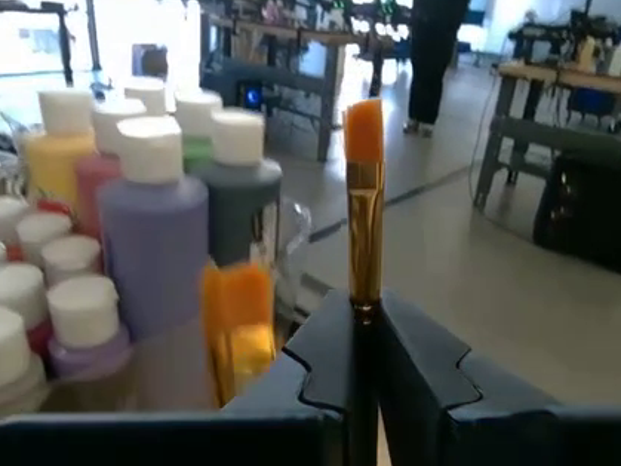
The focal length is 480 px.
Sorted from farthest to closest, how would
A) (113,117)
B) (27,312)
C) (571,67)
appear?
(571,67) → (113,117) → (27,312)

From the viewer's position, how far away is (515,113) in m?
2.838

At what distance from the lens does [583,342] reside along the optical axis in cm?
179.1

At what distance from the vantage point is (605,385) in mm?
1587

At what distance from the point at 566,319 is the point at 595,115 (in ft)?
8.150

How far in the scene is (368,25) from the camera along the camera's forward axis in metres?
3.577

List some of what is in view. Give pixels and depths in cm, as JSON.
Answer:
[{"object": "paintbrush", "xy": [362, 214], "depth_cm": 9.6}, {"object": "paint bottles", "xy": [64, 251], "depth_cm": 24.3}]

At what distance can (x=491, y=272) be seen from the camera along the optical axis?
7.256 feet

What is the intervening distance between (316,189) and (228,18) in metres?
1.580

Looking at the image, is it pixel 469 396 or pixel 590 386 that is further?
pixel 590 386

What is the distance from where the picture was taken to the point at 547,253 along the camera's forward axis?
2.415m

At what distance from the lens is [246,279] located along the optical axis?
12.6cm

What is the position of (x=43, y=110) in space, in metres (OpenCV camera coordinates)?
(-0.150, -0.069, 0.276)

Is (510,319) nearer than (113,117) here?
No

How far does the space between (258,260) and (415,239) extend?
2262 millimetres

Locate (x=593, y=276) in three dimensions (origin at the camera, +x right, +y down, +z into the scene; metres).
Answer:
(1.341, 0.207, 2.229)

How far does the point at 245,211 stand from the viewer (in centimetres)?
24.8

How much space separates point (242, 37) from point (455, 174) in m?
1.873
